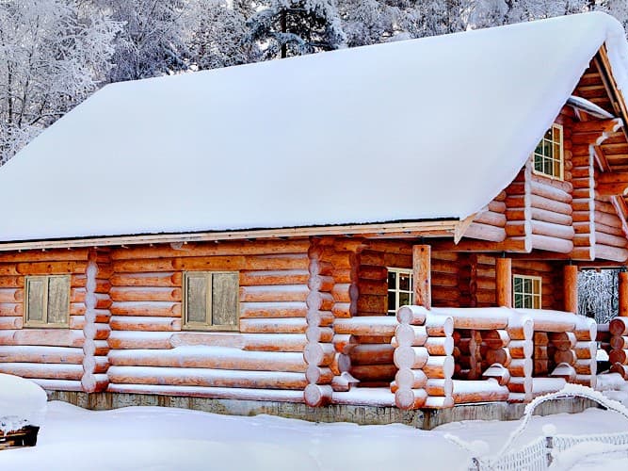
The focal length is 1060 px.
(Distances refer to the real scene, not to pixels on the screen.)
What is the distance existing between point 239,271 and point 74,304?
12.3 ft

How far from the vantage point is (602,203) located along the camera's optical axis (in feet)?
67.9

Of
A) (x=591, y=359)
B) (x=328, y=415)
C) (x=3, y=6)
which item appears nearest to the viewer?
(x=328, y=415)

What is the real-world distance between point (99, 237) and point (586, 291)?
18.0m

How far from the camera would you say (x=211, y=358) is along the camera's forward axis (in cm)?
1743

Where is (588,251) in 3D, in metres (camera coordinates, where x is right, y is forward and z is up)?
(4.93, 18.99, -0.28)

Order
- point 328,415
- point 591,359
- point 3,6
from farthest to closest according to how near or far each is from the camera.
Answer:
point 3,6
point 591,359
point 328,415

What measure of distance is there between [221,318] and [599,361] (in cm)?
1041

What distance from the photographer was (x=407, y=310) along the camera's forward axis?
15.2 m

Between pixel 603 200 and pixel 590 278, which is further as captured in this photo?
pixel 590 278

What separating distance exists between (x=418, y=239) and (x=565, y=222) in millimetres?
3081

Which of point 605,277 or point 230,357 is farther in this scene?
point 605,277

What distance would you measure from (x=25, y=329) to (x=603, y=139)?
1133 centimetres

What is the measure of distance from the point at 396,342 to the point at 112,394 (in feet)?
20.0

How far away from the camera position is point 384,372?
17.3 m

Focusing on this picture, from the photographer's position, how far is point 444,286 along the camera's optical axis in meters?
18.7

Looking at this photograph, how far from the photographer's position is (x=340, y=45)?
34647mm

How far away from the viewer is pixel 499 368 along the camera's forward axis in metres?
16.6

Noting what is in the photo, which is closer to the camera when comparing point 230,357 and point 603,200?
point 230,357

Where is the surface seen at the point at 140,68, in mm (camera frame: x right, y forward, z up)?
(-5535, 34028, 5340)

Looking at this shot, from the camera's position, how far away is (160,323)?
18293mm

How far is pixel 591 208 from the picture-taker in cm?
1902

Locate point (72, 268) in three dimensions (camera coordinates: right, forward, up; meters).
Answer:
(-4.42, 19.57, -0.61)
